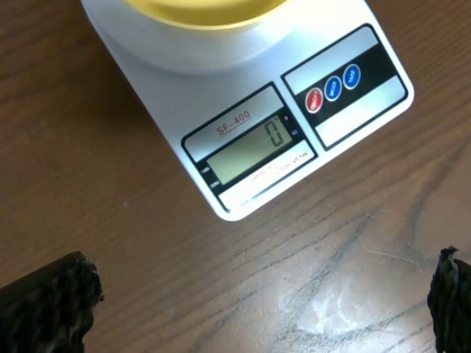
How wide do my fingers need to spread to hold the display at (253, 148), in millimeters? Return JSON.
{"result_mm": 17}
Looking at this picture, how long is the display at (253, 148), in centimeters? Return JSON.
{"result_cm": 5.1}
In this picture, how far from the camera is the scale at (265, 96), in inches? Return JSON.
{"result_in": 8.8}
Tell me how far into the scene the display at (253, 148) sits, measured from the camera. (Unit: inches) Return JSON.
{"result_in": 8.9}
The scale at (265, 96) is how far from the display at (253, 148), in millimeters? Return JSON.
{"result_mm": 33}
